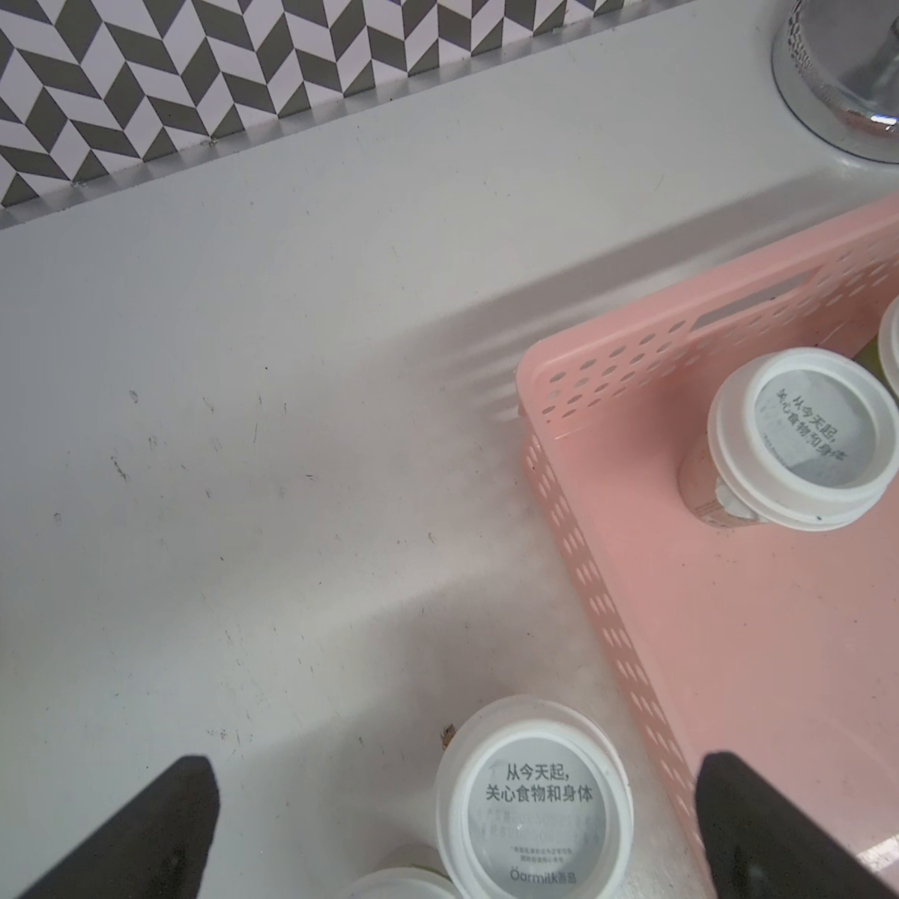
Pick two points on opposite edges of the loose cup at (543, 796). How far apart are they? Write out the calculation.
True size ≈ 6.8 cm
Edge pixels: (437, 796), (631, 796)
Size in pixels = 631 - 437 = 194 px
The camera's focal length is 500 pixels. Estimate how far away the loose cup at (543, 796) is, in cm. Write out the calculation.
Distance = focal length × true size / size in pixels = 500 × 6.8 / 194 = 17.5 cm
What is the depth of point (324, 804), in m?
0.243
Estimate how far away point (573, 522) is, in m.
0.218
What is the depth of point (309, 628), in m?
0.264
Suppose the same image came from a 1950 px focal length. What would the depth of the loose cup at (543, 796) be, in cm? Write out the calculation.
Distance = focal length × true size / size in pixels = 1950 × 6.8 / 194 = 68.4 cm
